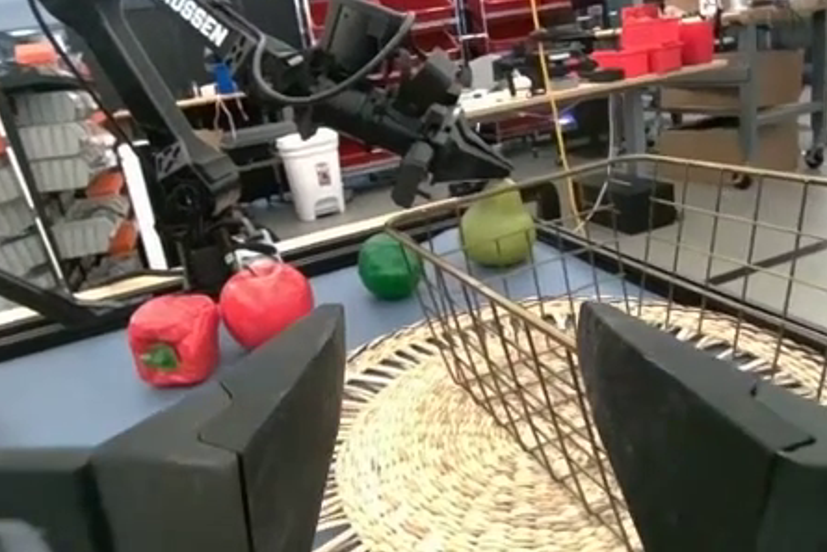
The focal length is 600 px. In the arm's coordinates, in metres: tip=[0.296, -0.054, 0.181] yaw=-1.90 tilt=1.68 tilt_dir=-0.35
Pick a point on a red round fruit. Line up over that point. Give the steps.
Red round fruit: pixel (264, 300)
Spot straight below the gripper: below the image
Error right in the image ~ -0.148 m
Error up in the image ~ 0.364 m
Image right, in the arm's axes = (cos(yaw), sin(yaw)) = (cos(-1.90), sin(-1.90)) = (-0.323, -0.946)
Image up, in the arm's axes = (-sin(yaw), cos(yaw)) = (0.946, -0.323)
Move = error right * image right + error up * image up = -0.148 * (-0.323, -0.946) + 0.364 * (0.946, -0.323) = (0.392, 0.022) m
Goal = tip + move = (0.296, -0.054) + (0.392, 0.022) = (0.688, -0.032) m
Length of the move = sqrt(0.392**2 + 0.022**2) = 0.393 m
Lined up to begin with (within 0.02 m)? 0.393 >= 0.02, so no
